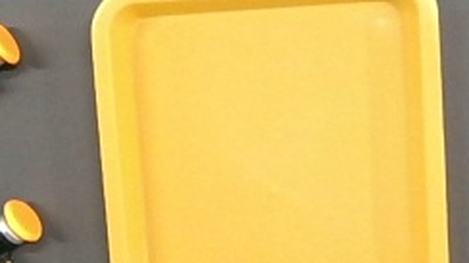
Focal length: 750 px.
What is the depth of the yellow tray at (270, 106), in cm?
58.8
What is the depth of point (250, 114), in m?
0.60
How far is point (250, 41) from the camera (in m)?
0.59
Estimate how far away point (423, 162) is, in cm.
58.3
